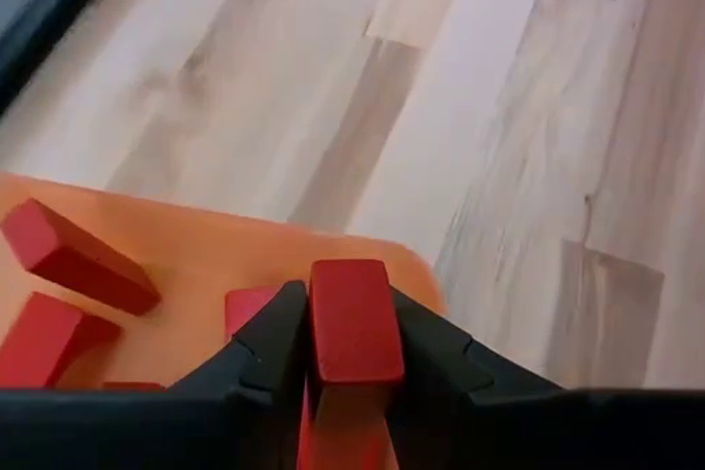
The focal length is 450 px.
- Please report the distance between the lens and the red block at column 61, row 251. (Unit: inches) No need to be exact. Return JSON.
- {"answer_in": 6}
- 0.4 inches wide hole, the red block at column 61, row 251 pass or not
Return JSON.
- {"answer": false}
